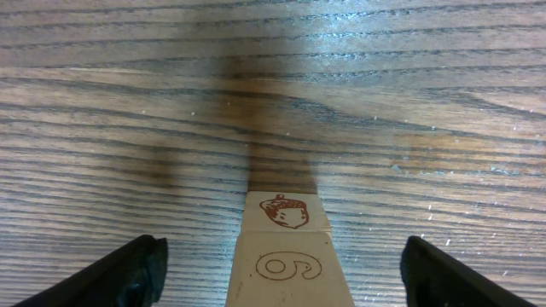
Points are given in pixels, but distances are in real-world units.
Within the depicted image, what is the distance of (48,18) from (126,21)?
0.089ft

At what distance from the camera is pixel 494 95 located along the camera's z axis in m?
0.107

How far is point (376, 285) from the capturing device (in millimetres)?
133

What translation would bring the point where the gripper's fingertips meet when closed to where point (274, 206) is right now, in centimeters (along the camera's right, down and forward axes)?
(0.1, -1.4, 1.0)

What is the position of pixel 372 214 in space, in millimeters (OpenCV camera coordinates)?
(43, 26, 121)

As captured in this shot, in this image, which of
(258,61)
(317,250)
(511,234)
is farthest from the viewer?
(511,234)

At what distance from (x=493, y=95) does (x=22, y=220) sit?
202 mm

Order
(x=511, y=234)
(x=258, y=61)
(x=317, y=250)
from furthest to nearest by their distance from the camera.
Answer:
(x=511, y=234)
(x=258, y=61)
(x=317, y=250)

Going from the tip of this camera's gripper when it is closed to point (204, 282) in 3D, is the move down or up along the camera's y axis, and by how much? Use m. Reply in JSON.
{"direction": "down", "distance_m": 0.027}

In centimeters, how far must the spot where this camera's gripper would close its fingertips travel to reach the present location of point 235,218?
3.1

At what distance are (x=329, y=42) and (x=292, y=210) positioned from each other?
0.063 metres

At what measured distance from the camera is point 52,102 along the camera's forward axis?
10.5 cm

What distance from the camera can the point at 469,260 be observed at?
0.424 feet

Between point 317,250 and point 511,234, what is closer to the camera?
point 317,250

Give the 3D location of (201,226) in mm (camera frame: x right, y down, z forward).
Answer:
(-32, 32, 122)

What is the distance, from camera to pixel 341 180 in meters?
0.116

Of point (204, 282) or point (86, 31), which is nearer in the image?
point (86, 31)

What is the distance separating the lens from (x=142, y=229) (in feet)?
0.399

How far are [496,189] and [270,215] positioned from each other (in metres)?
0.100

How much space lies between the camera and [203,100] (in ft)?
0.346

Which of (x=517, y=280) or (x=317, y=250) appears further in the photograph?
(x=517, y=280)

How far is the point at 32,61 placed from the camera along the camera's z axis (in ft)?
0.329

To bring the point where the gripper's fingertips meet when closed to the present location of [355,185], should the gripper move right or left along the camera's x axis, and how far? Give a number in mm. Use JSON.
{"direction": "right", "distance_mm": 35}

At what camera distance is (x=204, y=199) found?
11.8 cm

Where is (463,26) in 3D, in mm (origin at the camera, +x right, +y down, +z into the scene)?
(68, -46, 99)

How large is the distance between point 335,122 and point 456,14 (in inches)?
2.23

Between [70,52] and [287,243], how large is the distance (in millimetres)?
102
